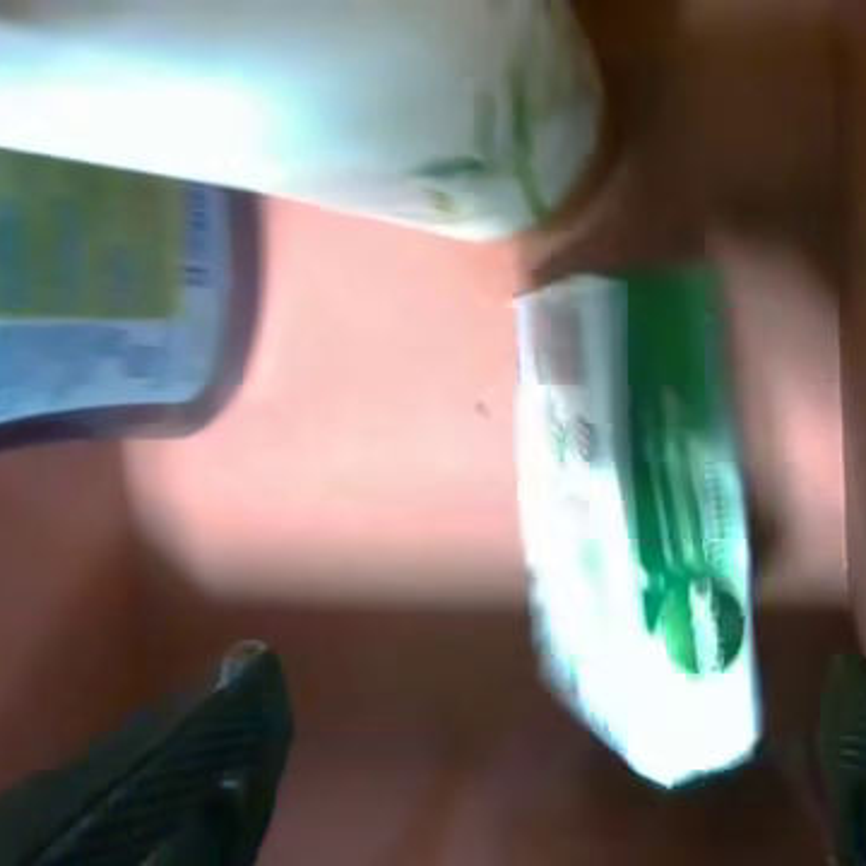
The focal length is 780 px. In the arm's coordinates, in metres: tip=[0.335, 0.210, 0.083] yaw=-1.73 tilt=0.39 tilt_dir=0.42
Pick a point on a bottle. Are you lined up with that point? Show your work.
Bottle: pixel (18, 289)
Where the gripper would land: (632, 536)
Error right in the picture ~ -0.096 m
Error up in the picture ~ 0.054 m
Picture right, in the arm's axes = (cos(yaw), sin(yaw)) = (cos(-1.73), sin(-1.73)) = (-0.159, -0.987)
Picture up, in the arm's axes = (-sin(yaw), cos(yaw)) = (0.987, -0.159)
Move = error right * picture right + error up * picture up = -0.096 * (-0.159, -0.987) + 0.054 * (0.987, -0.159) = (0.069, 0.086) m
New position = tip + move = (0.335, 0.210) + (0.069, 0.086) = (0.404, 0.296) m
Length of the move = sqrt(0.069**2 + 0.086**2) = 0.110 m
Lined up (within 0.02 m)? 0.110 >= 0.02, so no
